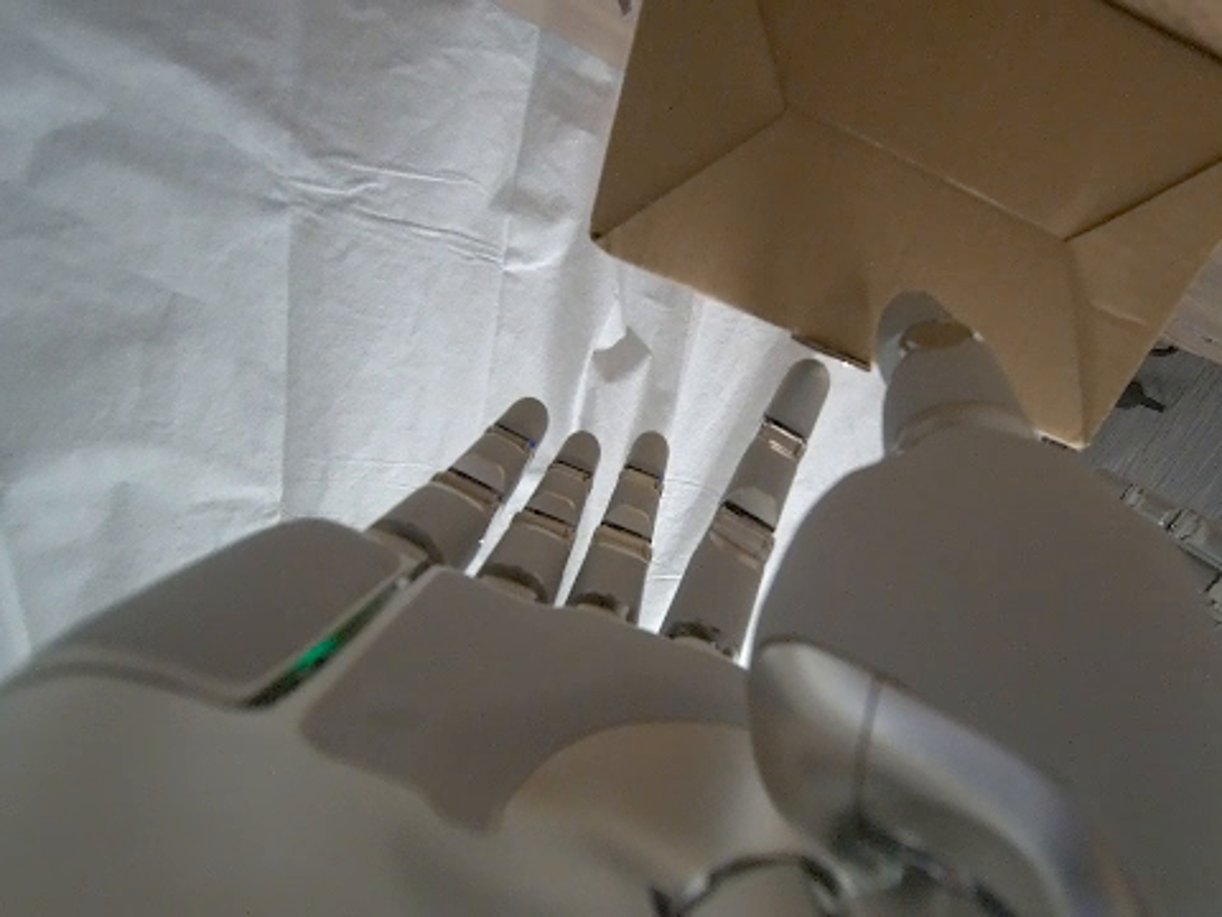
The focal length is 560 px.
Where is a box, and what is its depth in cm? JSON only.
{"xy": [994, 154], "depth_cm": 13.3}
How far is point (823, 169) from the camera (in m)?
0.135
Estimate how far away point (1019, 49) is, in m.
0.125
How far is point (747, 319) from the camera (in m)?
0.710
